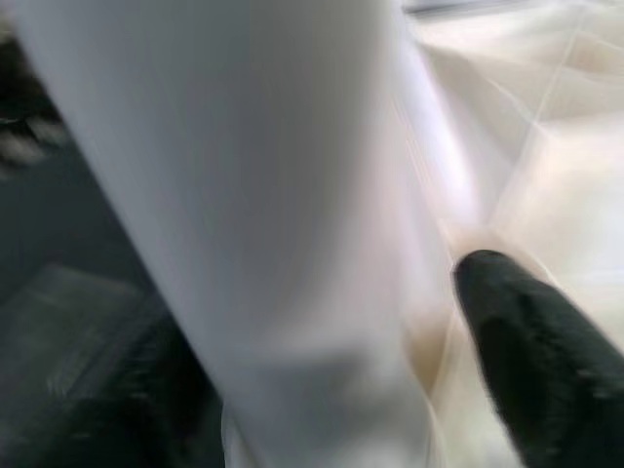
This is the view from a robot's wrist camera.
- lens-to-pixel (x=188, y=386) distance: 7.0 cm.
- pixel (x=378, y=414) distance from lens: 8.0 cm.
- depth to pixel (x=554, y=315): 6.8 cm.
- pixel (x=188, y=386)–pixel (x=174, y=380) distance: 0.4 cm.
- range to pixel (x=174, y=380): 6.7 cm.
